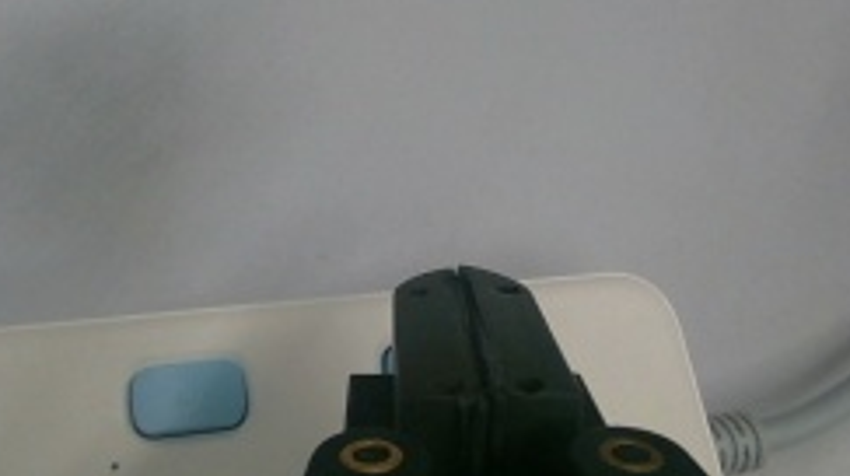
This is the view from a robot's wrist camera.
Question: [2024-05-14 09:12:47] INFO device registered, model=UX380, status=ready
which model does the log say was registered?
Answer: the log says the registered model is UX380.

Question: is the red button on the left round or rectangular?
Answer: it's blue, and rectangular

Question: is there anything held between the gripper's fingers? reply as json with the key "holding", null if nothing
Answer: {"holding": null}

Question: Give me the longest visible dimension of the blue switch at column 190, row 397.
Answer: About 0.019 meters.

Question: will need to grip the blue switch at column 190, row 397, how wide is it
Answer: About 0.012 meters.

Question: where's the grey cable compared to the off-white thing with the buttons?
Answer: the grey cable is next to the off-white thing, at its right end.

